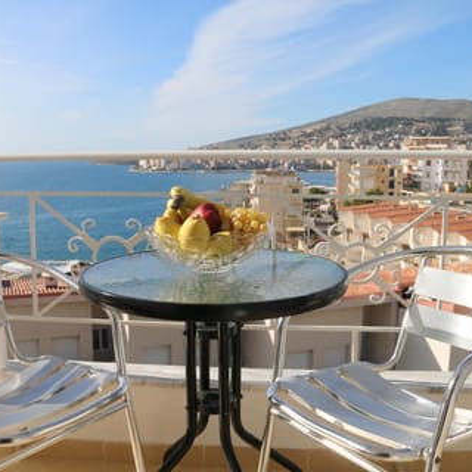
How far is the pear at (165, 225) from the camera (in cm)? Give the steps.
Endpoints: (153, 225), (180, 225)
Actual size ~ 6.8 cm
Size in pixels = 180 - 153 = 27 px
Focal length ~ 550 px
Depth = focal length * actual size / size in pixels = 550 * 6.8 / 27 = 138.5 cm
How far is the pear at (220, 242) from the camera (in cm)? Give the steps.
Endpoints: (206, 250), (232, 250)
Actual size ~ 6.2 cm
Size in pixels = 232 - 206 = 26 px
Depth = focal length * actual size / size in pixels = 550 * 6.2 / 26 = 131.2 cm
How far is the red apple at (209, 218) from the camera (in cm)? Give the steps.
Endpoints: (197, 206), (220, 231)
Actual size ~ 8.2 cm
Size in pixels = sqrt((220 - 197)**2 + (231 - 206)**2) = 34 px
Depth = focal length * actual size / size in pixels = 550 * 8.2 / 34 = 132.6 cm
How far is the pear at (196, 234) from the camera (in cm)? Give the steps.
Endpoints: (194, 213), (194, 254)
Actual size ~ 9.6 cm
Size in pixels = 254 - 213 = 41 px
Depth = focal length * actual size / size in pixels = 550 * 9.6 / 41 = 128.8 cm
